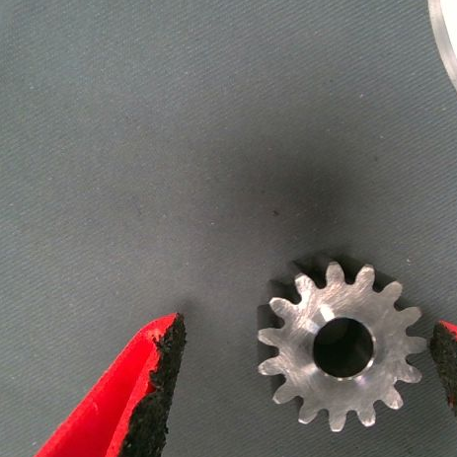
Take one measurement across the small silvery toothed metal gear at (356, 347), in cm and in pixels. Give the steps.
Actual span ≈ 3.9 cm
Opposite edges: (258, 339), (412, 353)
Span in pixels = √((412 − 258)² + (353 − 339)²) = 155 px
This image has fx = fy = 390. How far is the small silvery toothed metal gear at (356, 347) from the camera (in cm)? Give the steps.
Depth = focal length × actual span / span in pixels = 390 × 3.9 / 155 = 9.8 cm
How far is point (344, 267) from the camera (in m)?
0.11
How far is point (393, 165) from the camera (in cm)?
11.1
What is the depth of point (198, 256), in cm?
10.9
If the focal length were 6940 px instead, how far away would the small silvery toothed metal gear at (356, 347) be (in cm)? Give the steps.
Depth = focal length × actual span / span in pixels = 6940 × 3.9 / 155 = 174.6 cm
